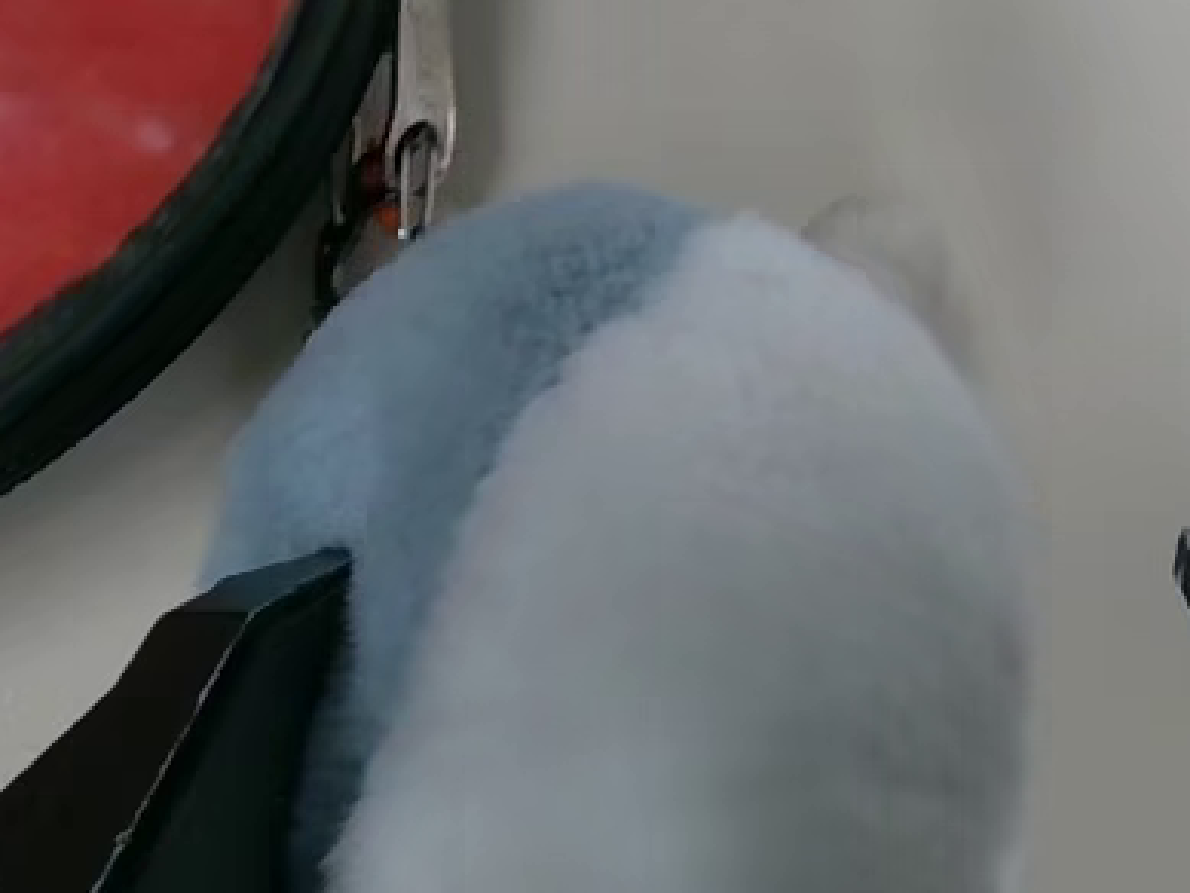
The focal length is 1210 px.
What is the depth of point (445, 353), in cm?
9.5
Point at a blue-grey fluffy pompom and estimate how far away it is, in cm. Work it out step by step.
Location: (662, 671)
Opposite edges: (341, 678), (1026, 678)
Apparent span = 1026 - 341 = 685 px
True span ≈ 5.0 cm
Distance = focal length × true span / apparent span = 1210 × 5.0 / 685 = 8.8 cm
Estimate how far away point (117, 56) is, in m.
0.126
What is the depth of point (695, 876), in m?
0.078
